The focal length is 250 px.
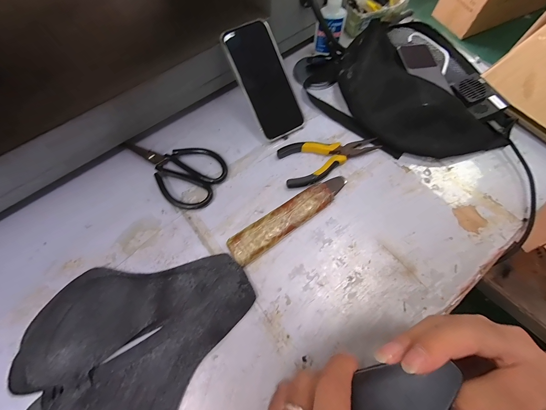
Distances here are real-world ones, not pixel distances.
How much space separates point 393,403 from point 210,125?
1.348 ft

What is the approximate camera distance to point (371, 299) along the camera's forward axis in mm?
309

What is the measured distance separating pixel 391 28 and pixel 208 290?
0.540 m

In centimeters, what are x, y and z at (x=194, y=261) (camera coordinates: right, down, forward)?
(-10.5, 7.5, 33.2)

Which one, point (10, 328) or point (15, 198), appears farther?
point (15, 198)

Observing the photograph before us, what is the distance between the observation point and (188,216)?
0.355 metres

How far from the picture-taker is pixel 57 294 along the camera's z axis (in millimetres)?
314

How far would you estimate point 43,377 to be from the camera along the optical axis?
27.4 centimetres

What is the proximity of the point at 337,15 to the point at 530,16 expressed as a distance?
6.984ft

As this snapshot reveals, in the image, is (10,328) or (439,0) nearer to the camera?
(10,328)

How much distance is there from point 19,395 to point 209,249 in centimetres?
25.3

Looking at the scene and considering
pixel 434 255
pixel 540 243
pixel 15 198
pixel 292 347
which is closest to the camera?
pixel 292 347

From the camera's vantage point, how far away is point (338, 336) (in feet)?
0.960

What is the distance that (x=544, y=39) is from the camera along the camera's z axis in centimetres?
44.3

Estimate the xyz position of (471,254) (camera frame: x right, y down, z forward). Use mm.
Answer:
(263, 66, 328)

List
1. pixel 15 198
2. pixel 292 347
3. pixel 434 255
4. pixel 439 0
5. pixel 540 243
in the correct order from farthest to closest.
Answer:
pixel 439 0
pixel 540 243
pixel 15 198
pixel 434 255
pixel 292 347

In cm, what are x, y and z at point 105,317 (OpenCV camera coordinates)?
(-19.7, 13.2, 29.0)

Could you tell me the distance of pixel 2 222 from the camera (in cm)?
37.4

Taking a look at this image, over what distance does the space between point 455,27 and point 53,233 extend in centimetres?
239.9

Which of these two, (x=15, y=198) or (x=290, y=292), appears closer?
(x=290, y=292)

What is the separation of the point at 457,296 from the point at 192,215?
36.2cm

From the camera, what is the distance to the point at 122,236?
34.3 cm

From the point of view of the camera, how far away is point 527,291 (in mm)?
931
